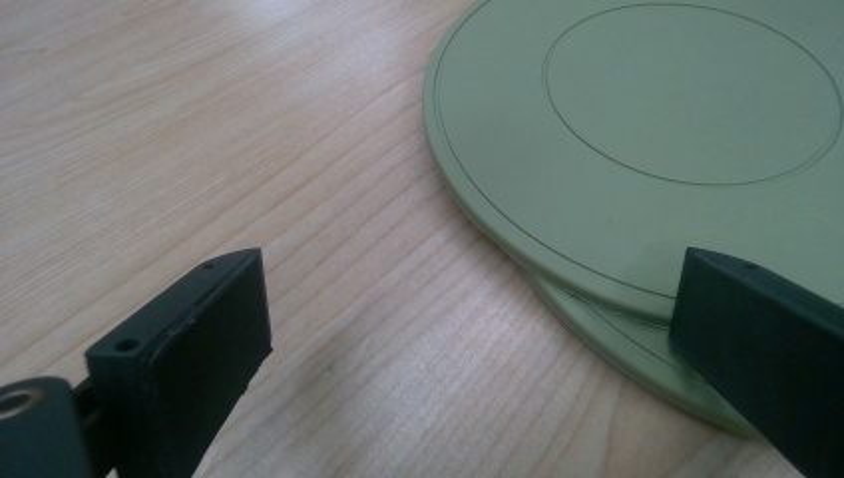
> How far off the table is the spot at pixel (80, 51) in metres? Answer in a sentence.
The spot at pixel (80, 51) is 0.000 m above the table.
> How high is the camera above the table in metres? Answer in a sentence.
The lens's height over the table is 0.110 m.
